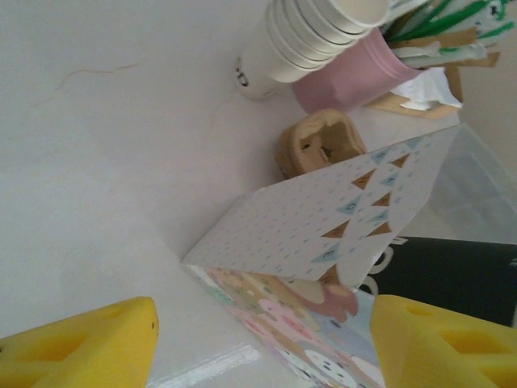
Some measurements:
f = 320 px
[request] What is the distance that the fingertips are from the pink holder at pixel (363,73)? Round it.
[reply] approx. 35 cm
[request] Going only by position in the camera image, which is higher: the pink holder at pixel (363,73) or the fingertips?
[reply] the pink holder at pixel (363,73)
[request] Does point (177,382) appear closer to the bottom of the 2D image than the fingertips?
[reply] yes
